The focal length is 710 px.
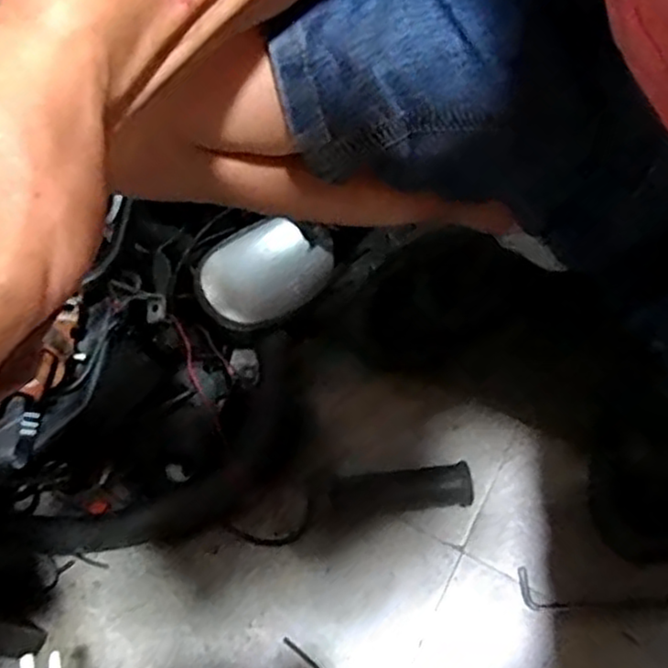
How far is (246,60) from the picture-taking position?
12.60 inches

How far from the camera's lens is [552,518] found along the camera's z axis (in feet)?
1.997

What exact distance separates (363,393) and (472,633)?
0.220m

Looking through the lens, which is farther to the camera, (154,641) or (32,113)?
(154,641)

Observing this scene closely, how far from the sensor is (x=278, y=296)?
624mm

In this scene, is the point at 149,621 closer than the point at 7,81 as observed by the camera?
No

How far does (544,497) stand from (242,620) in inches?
10.73

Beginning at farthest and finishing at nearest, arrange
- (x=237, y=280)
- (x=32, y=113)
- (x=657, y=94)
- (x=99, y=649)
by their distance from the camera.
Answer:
(x=237, y=280) → (x=99, y=649) → (x=657, y=94) → (x=32, y=113)

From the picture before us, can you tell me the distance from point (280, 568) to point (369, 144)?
0.372m

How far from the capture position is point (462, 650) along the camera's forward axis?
551 millimetres

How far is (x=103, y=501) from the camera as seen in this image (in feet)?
1.971

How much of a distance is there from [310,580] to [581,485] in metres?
0.246

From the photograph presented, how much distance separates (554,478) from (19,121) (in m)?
0.538

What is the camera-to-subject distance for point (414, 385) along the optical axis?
2.147 feet

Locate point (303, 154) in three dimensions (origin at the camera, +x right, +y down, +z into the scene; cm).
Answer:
(-1.5, -9.0, 35.8)

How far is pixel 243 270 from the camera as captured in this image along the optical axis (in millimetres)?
626

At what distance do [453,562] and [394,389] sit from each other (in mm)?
159

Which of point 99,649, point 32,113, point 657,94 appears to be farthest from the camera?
point 99,649

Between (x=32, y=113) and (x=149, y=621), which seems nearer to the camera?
(x=32, y=113)

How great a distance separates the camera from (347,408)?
0.651 m

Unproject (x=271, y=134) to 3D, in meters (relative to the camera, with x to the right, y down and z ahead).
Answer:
(-0.031, -0.098, 0.348)

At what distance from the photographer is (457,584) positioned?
1.896ft

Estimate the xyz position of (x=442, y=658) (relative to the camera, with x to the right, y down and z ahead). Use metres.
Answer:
(0.084, 0.250, 0.549)
